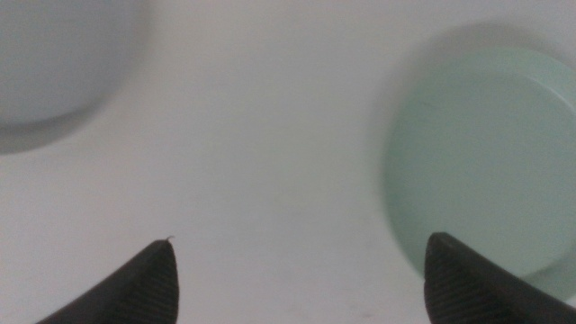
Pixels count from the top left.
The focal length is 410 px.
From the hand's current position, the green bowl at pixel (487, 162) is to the right.
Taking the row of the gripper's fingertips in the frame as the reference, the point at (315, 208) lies above it.
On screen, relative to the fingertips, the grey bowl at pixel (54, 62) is higher.
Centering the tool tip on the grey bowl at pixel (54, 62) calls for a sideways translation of 0.16 metres to the left.
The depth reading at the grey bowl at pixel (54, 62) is 0.27 metres.
